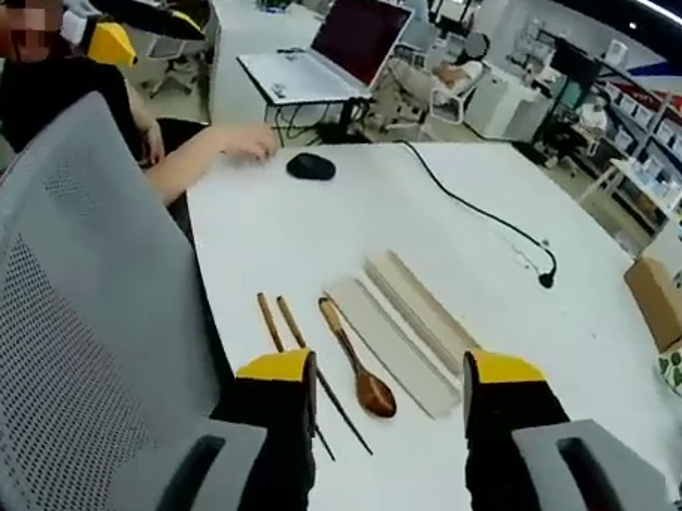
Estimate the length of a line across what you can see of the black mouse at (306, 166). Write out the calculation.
Actual size ≈ 9.8 cm
Endpoints: (287, 166), (335, 166)
Apparent size = 335 - 287 = 48 px
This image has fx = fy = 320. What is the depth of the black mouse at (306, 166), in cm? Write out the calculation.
Depth = focal length · actual size / apparent size = 320 · 9.8 / 48 = 65.3 cm
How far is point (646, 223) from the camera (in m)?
3.506
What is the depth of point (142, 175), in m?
0.289
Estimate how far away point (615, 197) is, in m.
3.962
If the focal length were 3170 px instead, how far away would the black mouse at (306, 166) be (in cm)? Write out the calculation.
Depth = focal length · actual size / apparent size = 3170 · 9.8 / 48 = 647.2 cm
